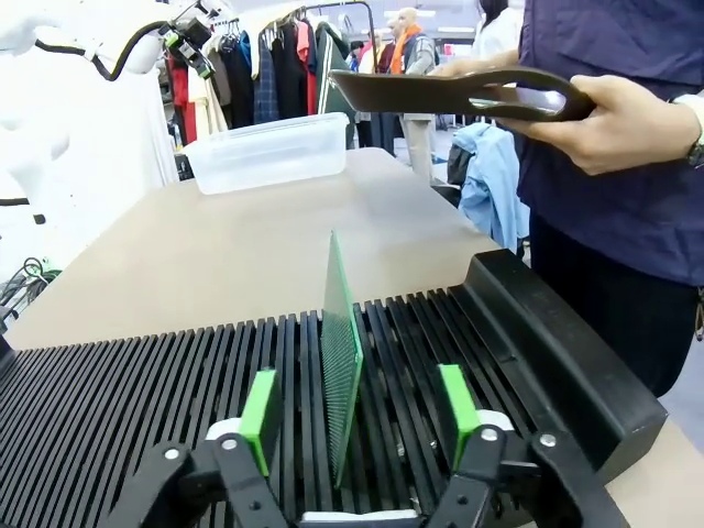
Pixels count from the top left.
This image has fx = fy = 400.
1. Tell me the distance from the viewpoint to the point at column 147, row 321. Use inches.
13.1
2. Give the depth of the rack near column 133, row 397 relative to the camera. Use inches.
8.9
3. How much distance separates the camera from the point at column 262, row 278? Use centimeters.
38.3
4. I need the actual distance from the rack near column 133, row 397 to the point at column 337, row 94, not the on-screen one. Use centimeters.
174.4
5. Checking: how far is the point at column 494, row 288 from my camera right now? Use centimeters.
25.8
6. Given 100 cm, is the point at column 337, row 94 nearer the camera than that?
No
